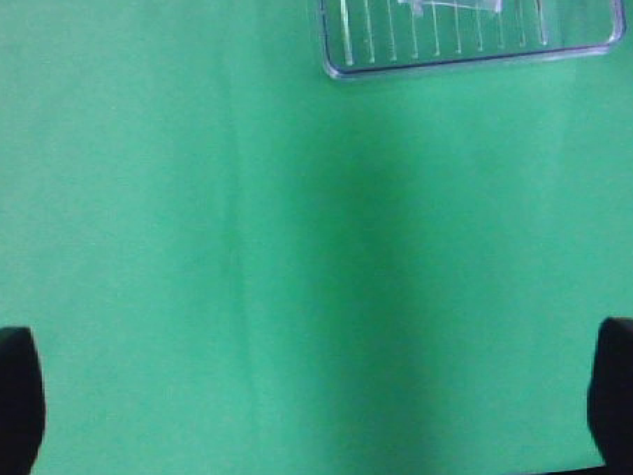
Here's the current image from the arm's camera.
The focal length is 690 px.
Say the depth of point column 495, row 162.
349 millimeters

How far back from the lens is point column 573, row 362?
355 millimeters

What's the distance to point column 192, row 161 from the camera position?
341 millimeters

